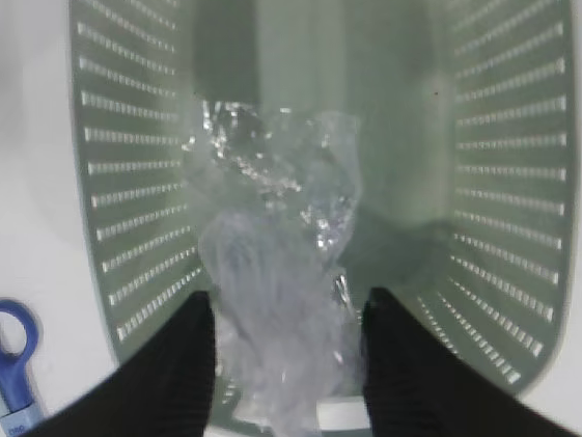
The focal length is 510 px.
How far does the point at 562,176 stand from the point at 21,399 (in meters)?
0.270

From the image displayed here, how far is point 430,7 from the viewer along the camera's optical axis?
0.786 feet

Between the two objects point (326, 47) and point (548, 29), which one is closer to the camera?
point (548, 29)

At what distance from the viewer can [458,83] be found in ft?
0.784

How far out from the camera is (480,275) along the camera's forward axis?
0.219 meters

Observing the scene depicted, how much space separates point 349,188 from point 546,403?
0.481ft

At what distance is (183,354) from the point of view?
0.296 feet

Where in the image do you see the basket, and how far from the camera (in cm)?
(497,175), 20.8 cm

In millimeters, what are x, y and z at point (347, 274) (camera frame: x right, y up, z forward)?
(28, -28, 257)

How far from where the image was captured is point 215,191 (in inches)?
9.59

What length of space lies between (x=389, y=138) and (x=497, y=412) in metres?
0.190

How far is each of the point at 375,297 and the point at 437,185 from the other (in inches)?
5.89

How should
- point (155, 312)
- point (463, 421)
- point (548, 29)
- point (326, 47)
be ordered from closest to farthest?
point (463, 421)
point (548, 29)
point (155, 312)
point (326, 47)

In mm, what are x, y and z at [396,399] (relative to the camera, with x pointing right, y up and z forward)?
(19, -32, 92)

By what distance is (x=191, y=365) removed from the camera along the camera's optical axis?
9.6 centimetres

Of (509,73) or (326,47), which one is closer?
(509,73)

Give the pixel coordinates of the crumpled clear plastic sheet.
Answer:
[277,207]

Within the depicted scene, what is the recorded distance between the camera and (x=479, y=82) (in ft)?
0.728

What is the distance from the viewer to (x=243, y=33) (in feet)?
0.804
